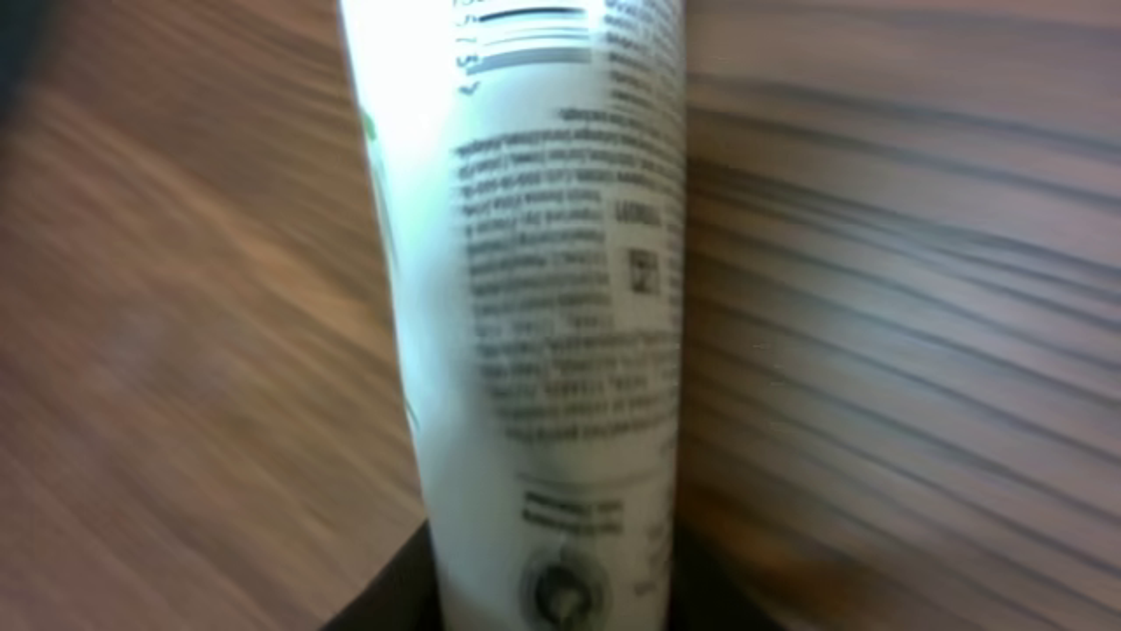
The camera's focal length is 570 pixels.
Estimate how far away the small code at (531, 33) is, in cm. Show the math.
Actual span ≈ 1.3 cm
Edges: (479, 39), (587, 28)
Span in pixels = √((587 − 479)² + (39 − 28)²) = 109 px
Depth = focal length × actual span / span in pixels = 570 × 1.3 / 109 = 6.8 cm
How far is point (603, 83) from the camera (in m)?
0.068
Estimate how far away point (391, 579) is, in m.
0.064
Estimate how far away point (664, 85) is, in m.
0.078
